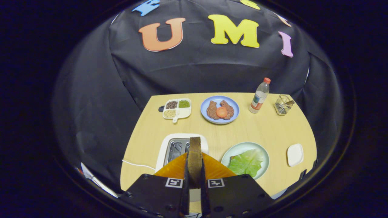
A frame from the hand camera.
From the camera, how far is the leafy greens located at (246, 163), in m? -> That's 0.285 meters.
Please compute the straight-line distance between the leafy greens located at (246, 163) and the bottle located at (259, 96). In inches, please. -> I get 13.9 inches.
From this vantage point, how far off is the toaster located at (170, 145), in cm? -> It's about 23.0 centimeters away.
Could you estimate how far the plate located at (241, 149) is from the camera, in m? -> 0.340 meters from the camera.
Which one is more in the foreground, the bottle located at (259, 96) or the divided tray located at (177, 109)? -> The nearer one is the bottle.
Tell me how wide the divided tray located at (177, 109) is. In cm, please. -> I'd put it at 15.8 centimeters.
